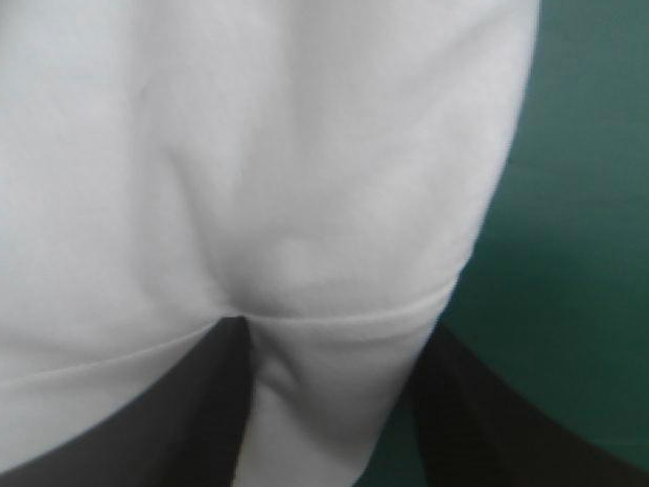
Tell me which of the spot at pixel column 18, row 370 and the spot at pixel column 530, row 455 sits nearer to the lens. the spot at pixel column 530, row 455
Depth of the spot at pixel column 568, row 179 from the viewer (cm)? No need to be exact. 9 cm
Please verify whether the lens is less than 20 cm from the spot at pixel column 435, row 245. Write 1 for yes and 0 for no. 1
